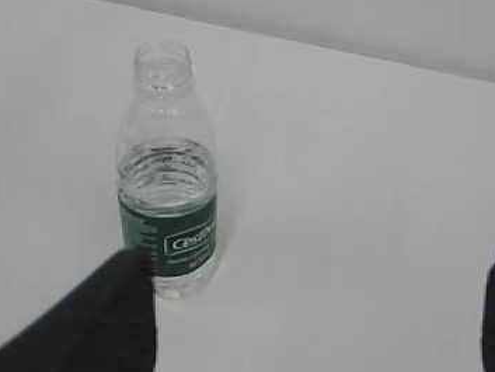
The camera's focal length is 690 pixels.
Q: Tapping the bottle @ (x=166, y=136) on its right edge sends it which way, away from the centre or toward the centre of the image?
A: Away from the centre
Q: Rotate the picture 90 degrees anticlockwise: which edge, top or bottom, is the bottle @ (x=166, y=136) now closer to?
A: Bottom
